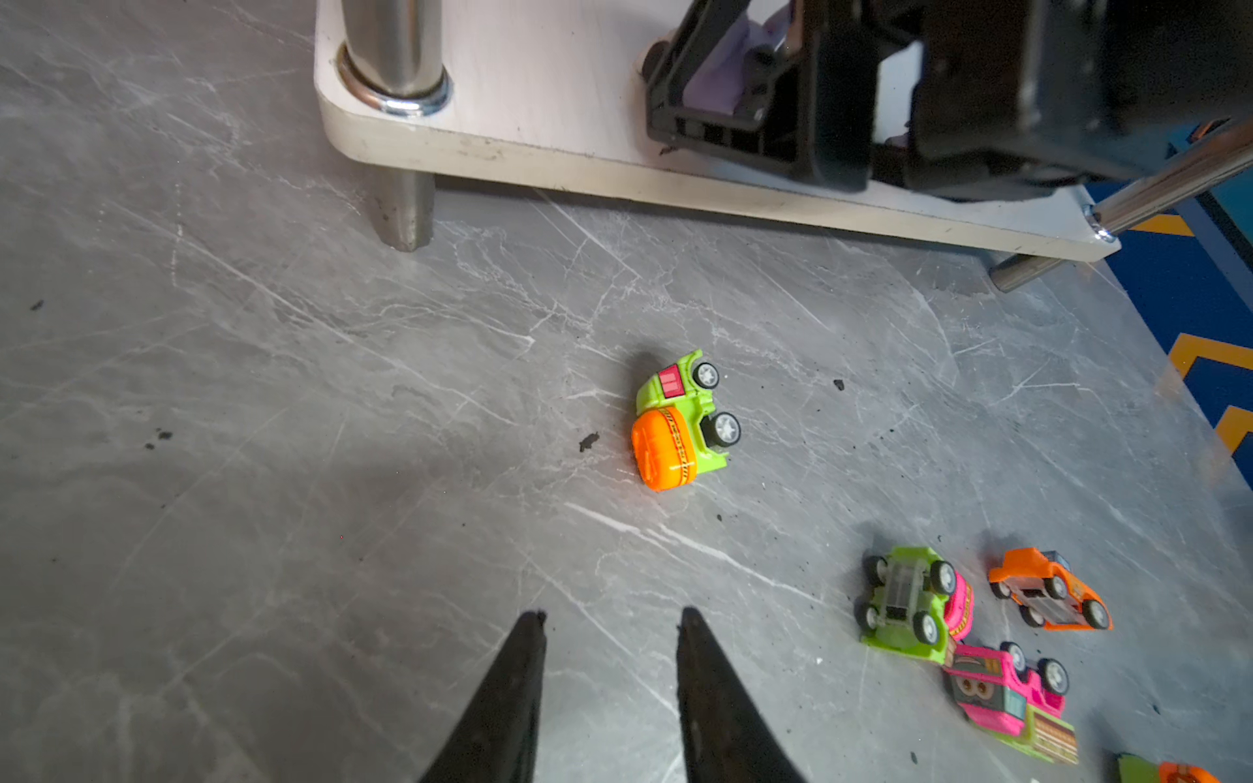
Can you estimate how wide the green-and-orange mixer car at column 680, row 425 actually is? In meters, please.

0.036 meters

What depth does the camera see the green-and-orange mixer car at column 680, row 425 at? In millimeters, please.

171 millimeters

